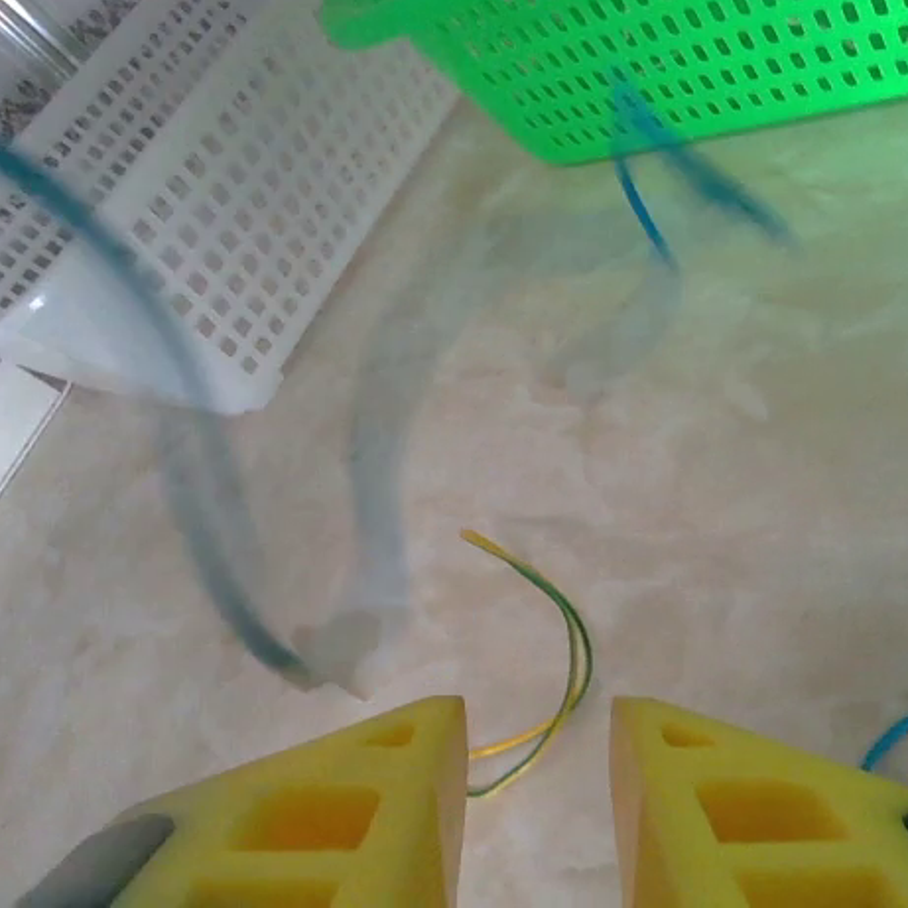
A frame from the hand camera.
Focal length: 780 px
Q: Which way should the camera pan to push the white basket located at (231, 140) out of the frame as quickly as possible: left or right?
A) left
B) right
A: B
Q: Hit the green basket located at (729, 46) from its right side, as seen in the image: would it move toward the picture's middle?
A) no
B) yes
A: B
